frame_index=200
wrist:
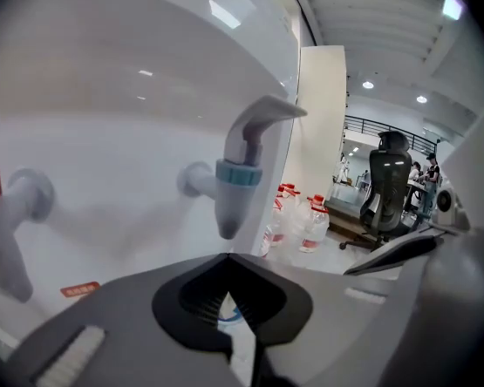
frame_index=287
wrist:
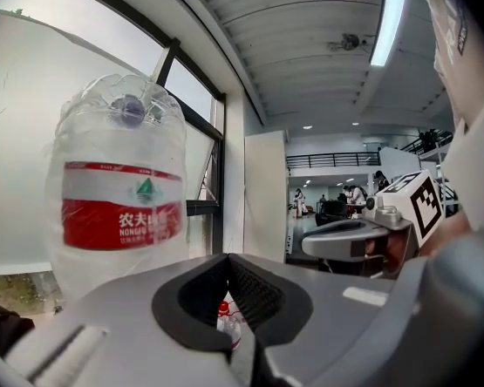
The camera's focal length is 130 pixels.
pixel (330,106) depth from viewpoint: 1.985 m
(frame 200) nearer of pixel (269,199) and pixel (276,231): pixel (269,199)
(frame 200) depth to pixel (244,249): 0.156 m
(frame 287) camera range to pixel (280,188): 1.219 m
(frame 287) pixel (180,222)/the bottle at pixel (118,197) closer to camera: the bottle at pixel (118,197)
